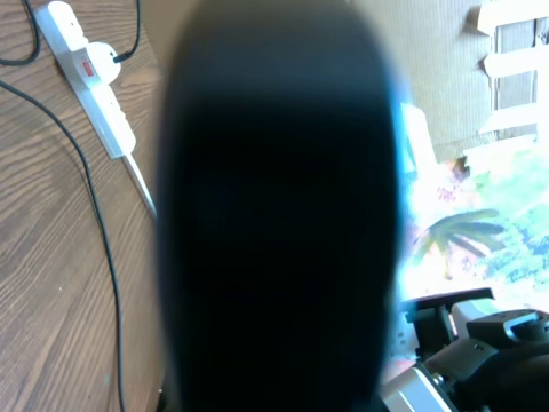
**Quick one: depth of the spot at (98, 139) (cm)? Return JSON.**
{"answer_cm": 51.0}

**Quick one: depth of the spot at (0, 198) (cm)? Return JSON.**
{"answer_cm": 32.4}

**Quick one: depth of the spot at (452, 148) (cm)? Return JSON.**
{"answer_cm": 98.2}

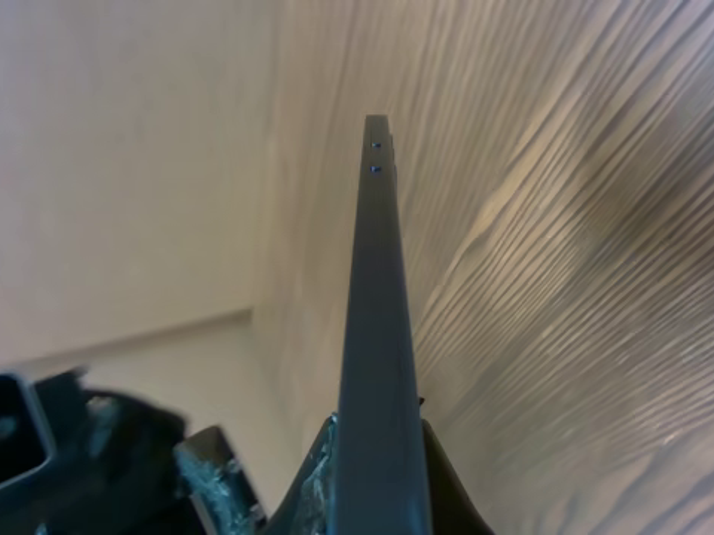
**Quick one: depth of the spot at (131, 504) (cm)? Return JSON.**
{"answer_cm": 20.1}

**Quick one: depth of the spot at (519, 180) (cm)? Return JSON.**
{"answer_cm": 26.9}

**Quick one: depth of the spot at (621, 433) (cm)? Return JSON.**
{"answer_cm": 24.3}

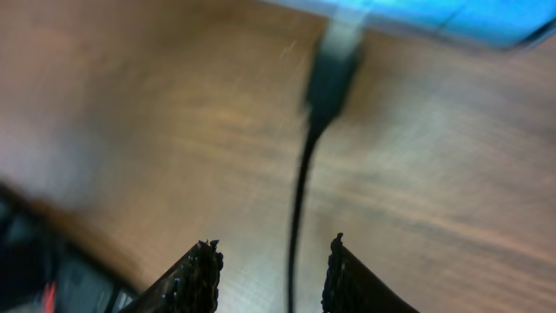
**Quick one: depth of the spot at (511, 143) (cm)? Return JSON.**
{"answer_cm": 21.1}

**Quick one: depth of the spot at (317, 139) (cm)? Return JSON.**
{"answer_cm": 25.1}

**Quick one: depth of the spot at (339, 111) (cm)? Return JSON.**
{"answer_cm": 24.7}

